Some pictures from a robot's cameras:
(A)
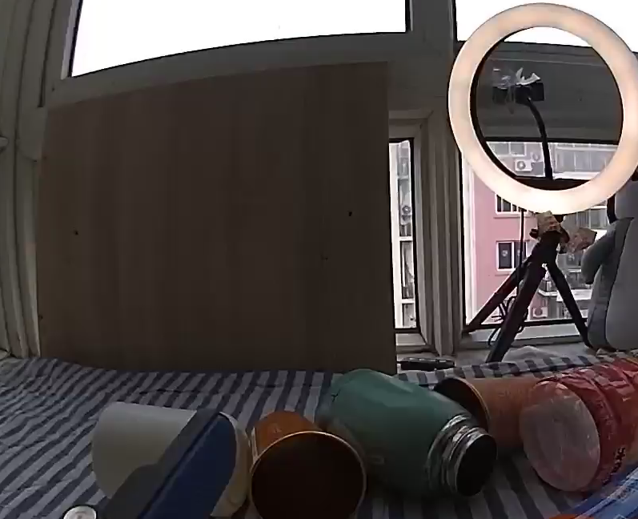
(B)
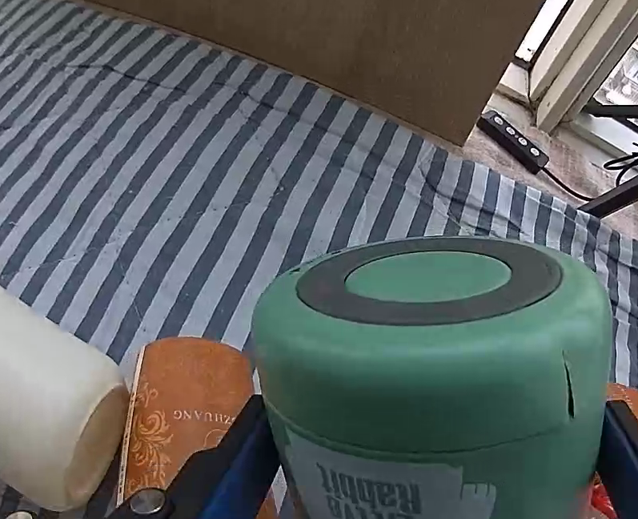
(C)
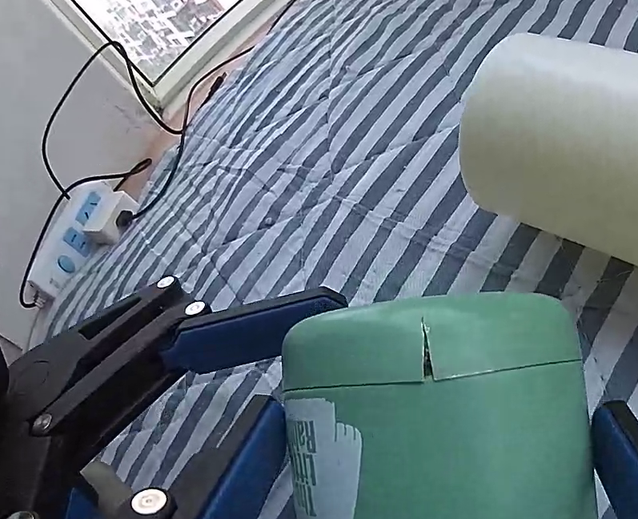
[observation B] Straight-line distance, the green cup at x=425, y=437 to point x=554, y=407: 1 inch.
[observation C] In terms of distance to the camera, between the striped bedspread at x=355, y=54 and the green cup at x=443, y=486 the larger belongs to the striped bedspread.
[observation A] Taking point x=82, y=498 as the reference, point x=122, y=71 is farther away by 16 inches.
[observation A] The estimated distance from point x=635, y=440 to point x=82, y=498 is 16 inches.
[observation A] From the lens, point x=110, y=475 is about 11 inches away.
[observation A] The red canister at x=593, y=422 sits 10 inches from the camera.
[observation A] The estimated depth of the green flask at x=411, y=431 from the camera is 12 inches.
